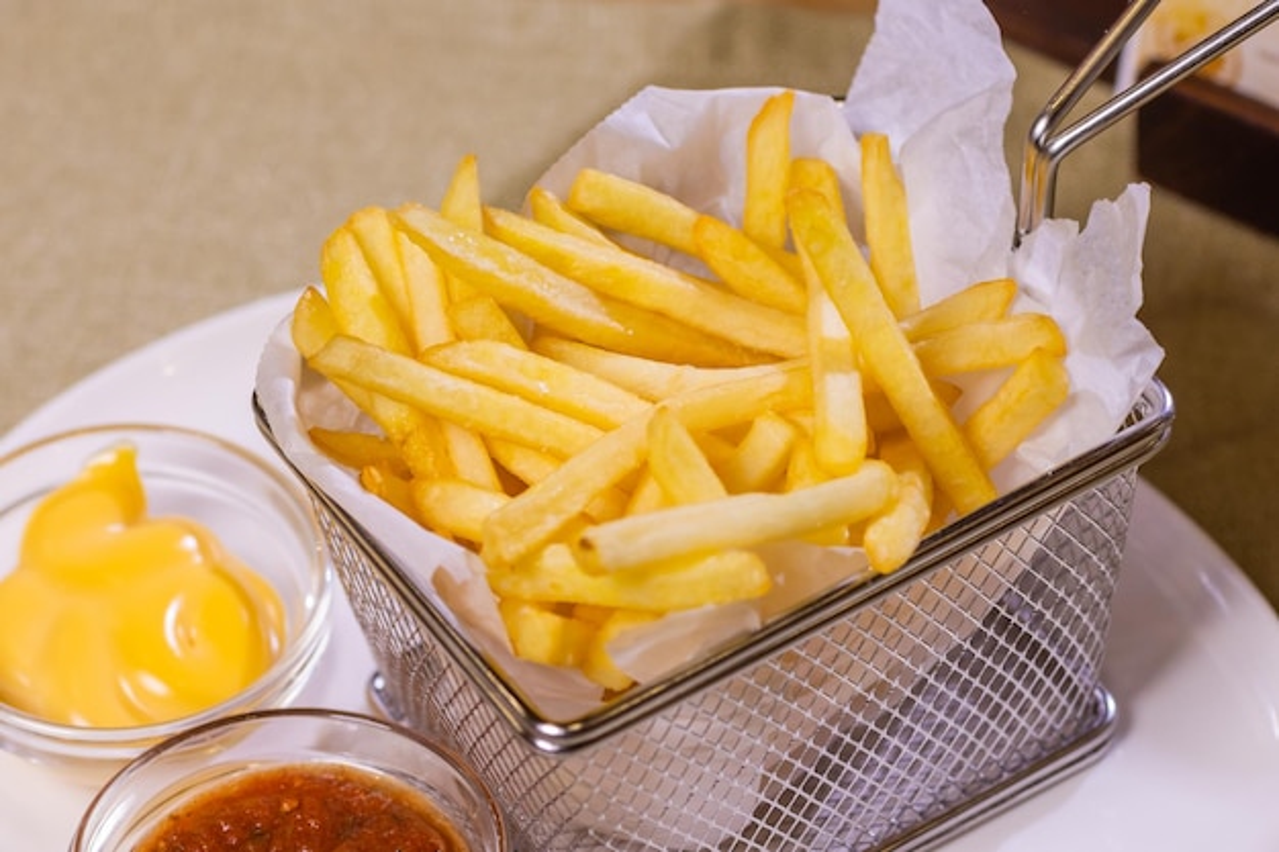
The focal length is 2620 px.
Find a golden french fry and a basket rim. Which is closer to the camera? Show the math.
Golden french fry: pixel (560, 295), depth ~ 44.7 cm
Basket rim: pixel (775, 632), depth ~ 40.4 cm
Depths: 40.4 < 44.7
Closer to the camera: basket rim
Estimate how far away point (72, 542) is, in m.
0.51
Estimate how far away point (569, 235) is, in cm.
45.3
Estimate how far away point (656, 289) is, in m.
0.45
